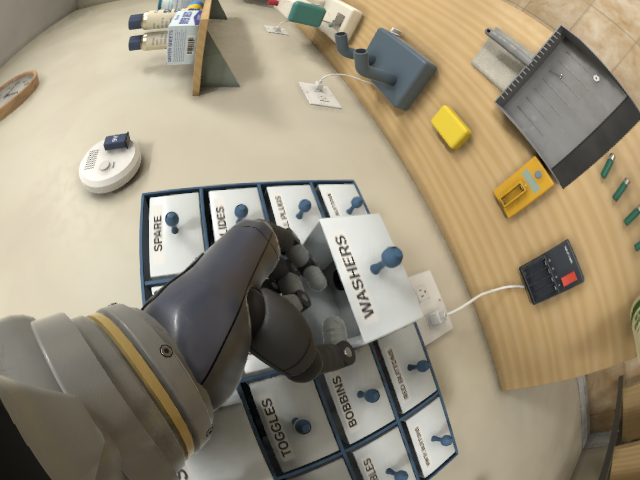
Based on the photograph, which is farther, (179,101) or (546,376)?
(179,101)

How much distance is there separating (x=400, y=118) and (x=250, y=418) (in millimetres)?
771

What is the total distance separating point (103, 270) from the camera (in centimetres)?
28.2

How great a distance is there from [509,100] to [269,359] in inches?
23.84

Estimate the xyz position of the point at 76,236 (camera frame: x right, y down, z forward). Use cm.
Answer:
(-41.4, -0.6, 27.9)

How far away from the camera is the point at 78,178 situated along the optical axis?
317 millimetres

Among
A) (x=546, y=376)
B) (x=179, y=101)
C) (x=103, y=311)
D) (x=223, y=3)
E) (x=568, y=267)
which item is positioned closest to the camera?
(x=103, y=311)

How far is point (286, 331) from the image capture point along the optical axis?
97 mm

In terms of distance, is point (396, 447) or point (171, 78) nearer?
point (396, 447)

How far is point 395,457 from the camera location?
18.5cm

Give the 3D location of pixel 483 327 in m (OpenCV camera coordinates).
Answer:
(0.405, 0.217, 0.499)

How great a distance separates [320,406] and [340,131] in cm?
65.1

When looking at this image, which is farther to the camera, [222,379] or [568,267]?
[568,267]

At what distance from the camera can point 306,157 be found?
54.9 cm

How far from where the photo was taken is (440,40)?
45.7 centimetres

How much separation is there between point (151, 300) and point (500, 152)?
1.981ft

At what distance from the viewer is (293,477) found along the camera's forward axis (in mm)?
151

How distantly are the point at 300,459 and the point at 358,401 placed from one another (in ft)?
0.27

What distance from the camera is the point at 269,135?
21.39 inches

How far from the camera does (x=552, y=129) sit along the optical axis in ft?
0.96

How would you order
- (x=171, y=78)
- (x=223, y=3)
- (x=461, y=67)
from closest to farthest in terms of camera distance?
(x=461, y=67) < (x=171, y=78) < (x=223, y=3)

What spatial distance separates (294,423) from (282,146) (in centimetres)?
52.6

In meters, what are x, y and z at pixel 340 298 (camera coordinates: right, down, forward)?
(0.024, 0.067, 0.281)
